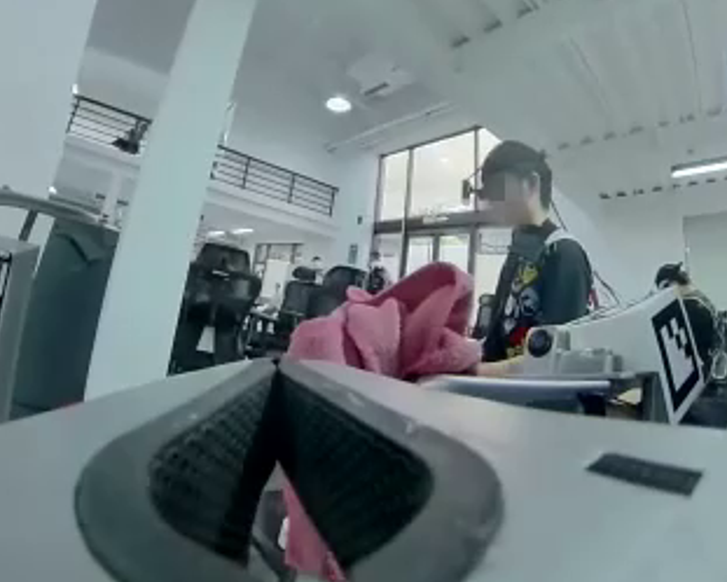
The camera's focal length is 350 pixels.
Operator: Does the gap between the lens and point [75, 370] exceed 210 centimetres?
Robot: no
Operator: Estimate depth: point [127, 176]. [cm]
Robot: ~515.2 centimetres
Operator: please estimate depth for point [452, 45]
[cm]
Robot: ~197.8 centimetres
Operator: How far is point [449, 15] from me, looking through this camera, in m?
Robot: ~1.735 metres
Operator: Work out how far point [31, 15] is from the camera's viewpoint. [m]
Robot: ~0.877 metres
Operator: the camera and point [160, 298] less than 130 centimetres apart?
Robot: yes
